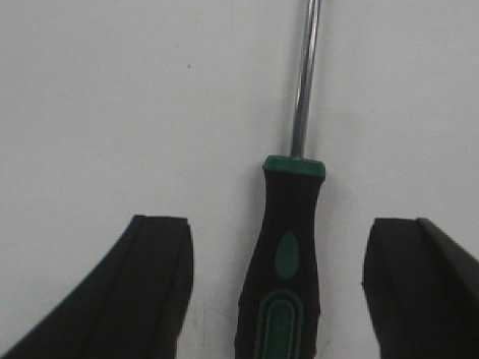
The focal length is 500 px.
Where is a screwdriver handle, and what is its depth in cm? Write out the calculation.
Location: (279, 299)
Edge pixels: (250, 267), (316, 274)
Apparent size = √((316 - 250)² + (274 - 267)²) = 66 px
Actual size ≈ 2.6 cm
Distance from the camera = focal length × actual size / apparent size = 500 × 2.6 / 66 = 19.7 cm
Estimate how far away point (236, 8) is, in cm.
21.6
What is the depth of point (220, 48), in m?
0.216
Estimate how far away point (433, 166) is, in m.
0.214
